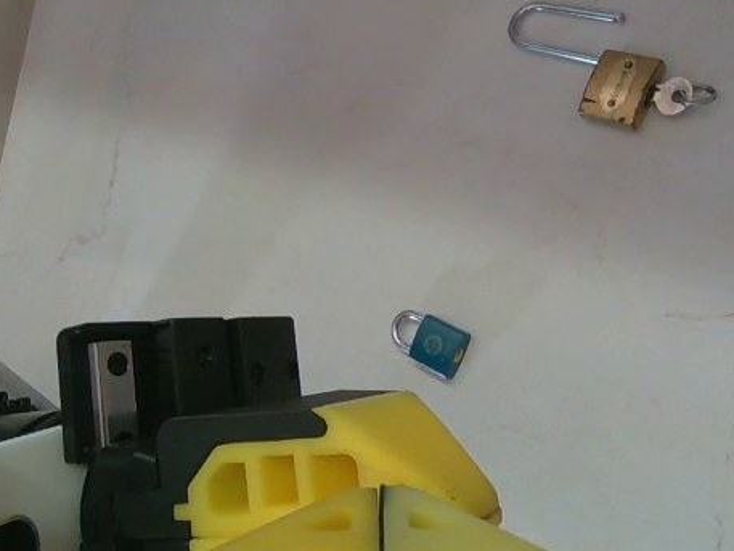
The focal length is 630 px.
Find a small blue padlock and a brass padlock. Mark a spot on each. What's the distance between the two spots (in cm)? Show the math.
Small blue padlock: at (439, 344), depth ~ 31.0 cm
Brass padlock: at (622, 90), depth ~ 26.6 cm
Offset across the image ~ 13.3 cm
Depth offset = 31.0 - 26.6 = 4.4 cm
Straight-line distance = sqrt(offset across the image**2 + depth offset**2) = sqrt(13.3**2 + 4.4**2) = 14.0 cm
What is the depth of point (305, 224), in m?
0.380
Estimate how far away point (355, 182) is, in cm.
36.0
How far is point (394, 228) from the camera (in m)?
0.343
